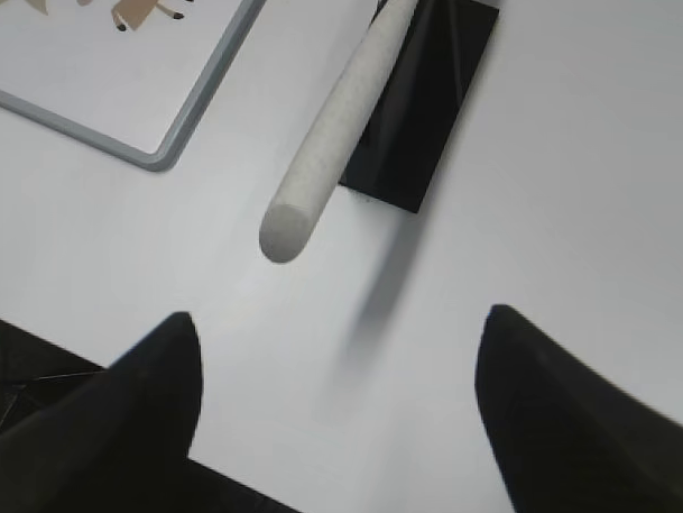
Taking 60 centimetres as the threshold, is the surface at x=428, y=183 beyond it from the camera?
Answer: nope
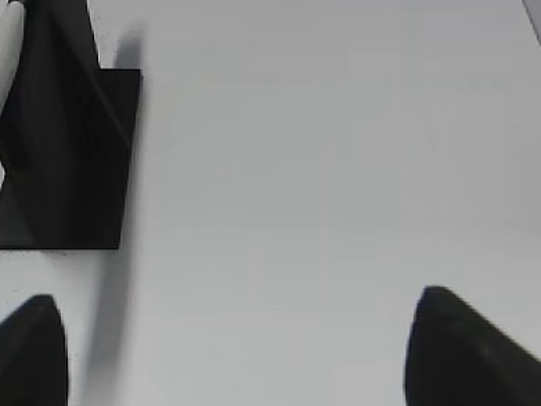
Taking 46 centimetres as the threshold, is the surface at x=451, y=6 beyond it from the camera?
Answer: yep
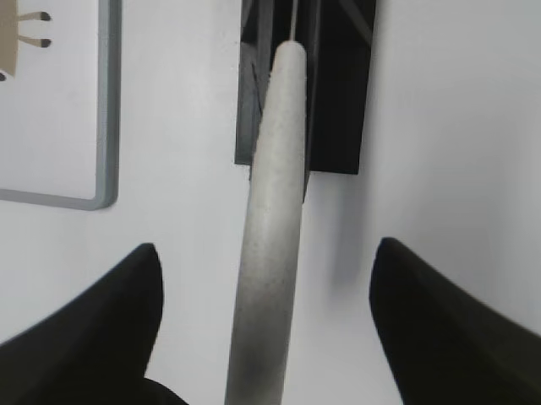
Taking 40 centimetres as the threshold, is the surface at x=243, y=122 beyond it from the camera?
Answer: nope
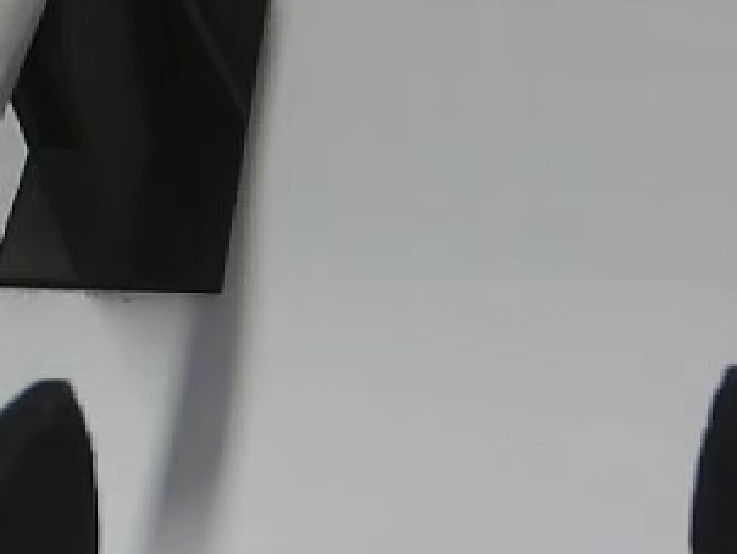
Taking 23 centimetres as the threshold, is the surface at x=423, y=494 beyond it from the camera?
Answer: yep
